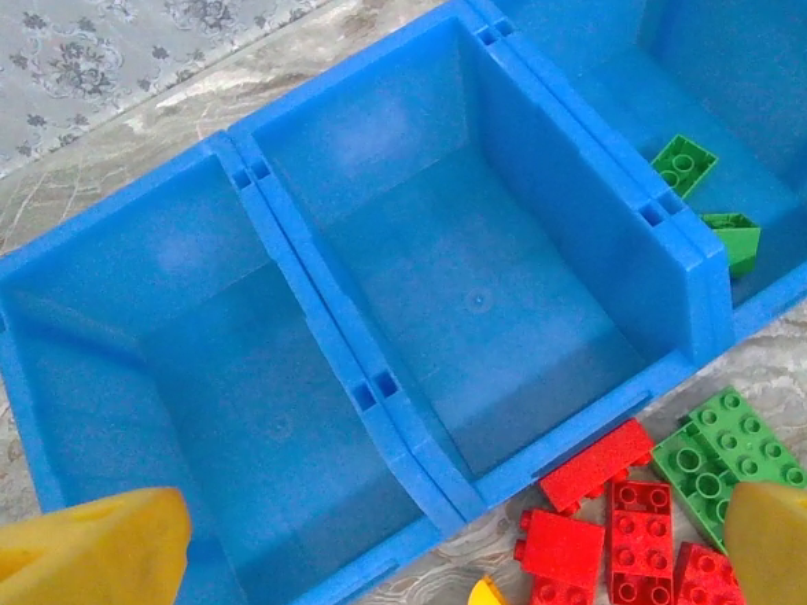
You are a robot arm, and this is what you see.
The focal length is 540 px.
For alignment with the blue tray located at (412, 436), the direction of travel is left.
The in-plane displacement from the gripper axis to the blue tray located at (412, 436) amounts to 0.017 m left and 0.072 m down.
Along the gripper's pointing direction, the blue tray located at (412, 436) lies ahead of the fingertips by 0.112 m.
